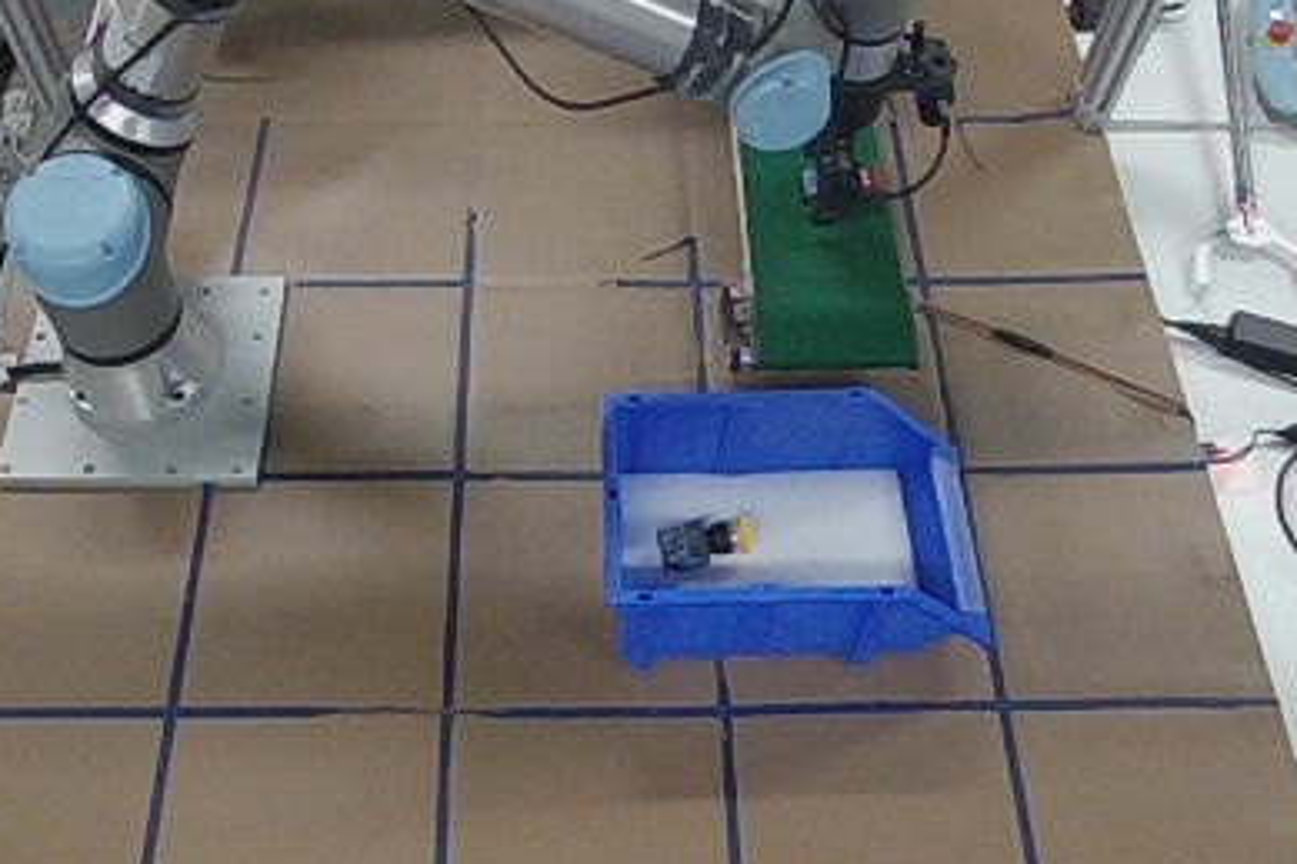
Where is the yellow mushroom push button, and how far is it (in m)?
(685, 545), 1.081 m
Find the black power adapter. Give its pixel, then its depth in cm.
(1255, 338), 132.5 cm
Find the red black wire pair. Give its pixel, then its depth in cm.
(1015, 341), 125.1 cm
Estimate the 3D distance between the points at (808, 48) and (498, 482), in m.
0.479
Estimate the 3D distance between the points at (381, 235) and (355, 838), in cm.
66.3
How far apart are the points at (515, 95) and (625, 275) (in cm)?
29.5
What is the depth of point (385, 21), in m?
1.504
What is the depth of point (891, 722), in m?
1.052
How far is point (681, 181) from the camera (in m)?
1.368
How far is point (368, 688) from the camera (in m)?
1.074
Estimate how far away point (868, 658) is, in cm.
107.8
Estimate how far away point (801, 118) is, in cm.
91.2
